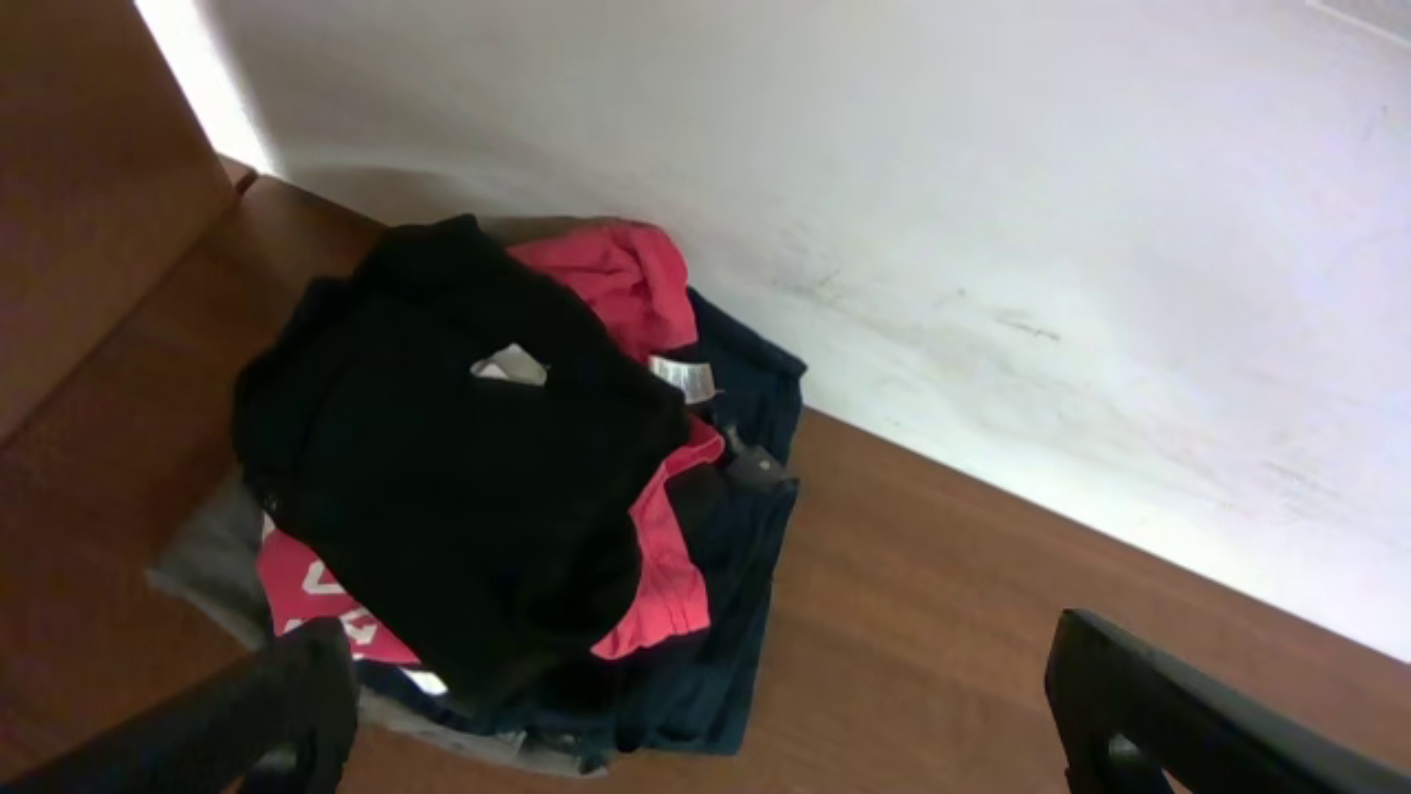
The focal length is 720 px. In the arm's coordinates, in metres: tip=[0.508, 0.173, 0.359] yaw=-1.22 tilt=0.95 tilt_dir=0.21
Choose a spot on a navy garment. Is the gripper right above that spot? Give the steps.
Navy garment: at (750, 519)
Where the gripper would land: (583, 737)
Error right in the image ≈ 0.085 m
Error up in the image ≈ 0.116 m
Image right, in the arm's axes = (cos(yaw), sin(yaw)) = (cos(-1.22), sin(-1.22)) = (0.344, -0.939)
Image up, in the arm's axes = (-sin(yaw), cos(yaw)) = (0.939, 0.344)
Move = error right × image right + error up × image up = 0.085 × (0.344, -0.939) + 0.116 × (0.939, 0.344) = (0.138, -0.040) m
Goal = tip + move = (0.508, 0.173) + (0.138, -0.040) = (0.646, 0.133) m
Length of the move = √(0.138² + (-0.040)²) = 0.144 m
Lined up (within 0.02 m)? 0.144 ≥ 0.02, so no
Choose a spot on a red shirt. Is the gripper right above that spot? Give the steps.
Red shirt: at (607, 279)
Where the gripper would land: (583, 737)
Error right in the image ≈ -0.009 m, ignoring height (the point only appears right of the landing spot because of the viewpoint)
Error up in the image ≈ 0.242 m
Image right, in the arm's axes = (cos(yaw), sin(yaw)) = (cos(-1.22), sin(-1.22)) = (0.344, -0.939)
Image up, in the arm's axes = (-sin(yaw), cos(yaw)) = (0.939, 0.344)
Move = error right × image right + error up × image up = -0.009 × (0.344, -0.939) + 0.242 × (0.939, 0.344) = (0.224, 0.092) m
Goal = tip + move = (0.508, 0.173) + (0.224, 0.092) = (0.732, 0.265) m
Length of the move = √(0.224² + 0.092²) = 0.242 m
Lined up (within 0.02 m)? 0.242 ≥ 0.02, so no
